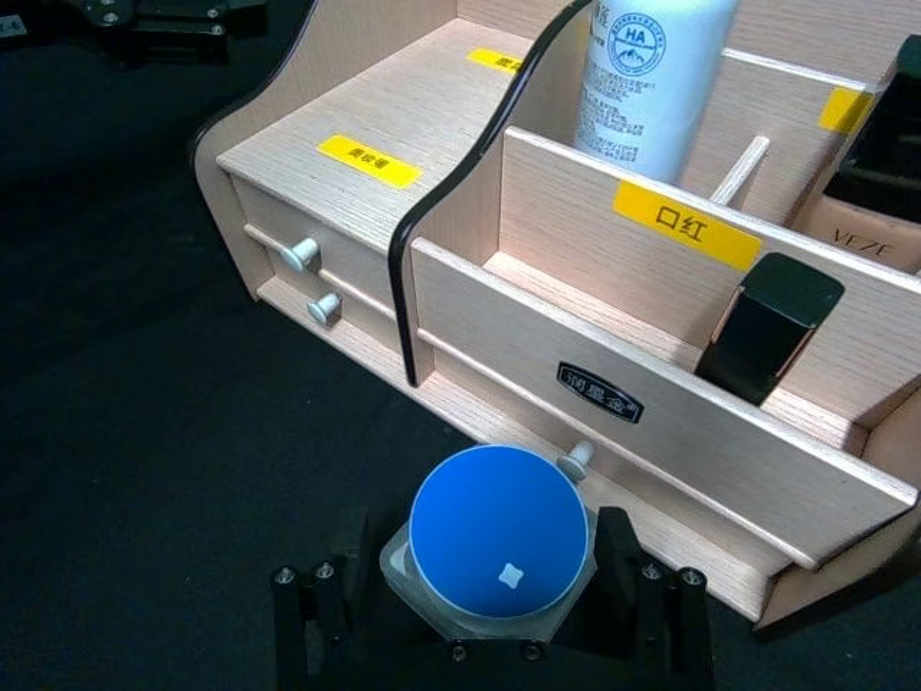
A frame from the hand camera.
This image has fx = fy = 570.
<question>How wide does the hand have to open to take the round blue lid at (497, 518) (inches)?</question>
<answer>2.1 inches or so.</answer>
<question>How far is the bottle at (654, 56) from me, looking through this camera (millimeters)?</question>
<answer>It's about 173 millimeters away.</answer>
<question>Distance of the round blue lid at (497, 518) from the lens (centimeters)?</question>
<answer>Somewhere near 17.0 centimeters.</answer>
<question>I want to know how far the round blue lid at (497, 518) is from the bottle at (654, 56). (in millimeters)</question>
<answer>Straight line: 149 millimeters.</answer>
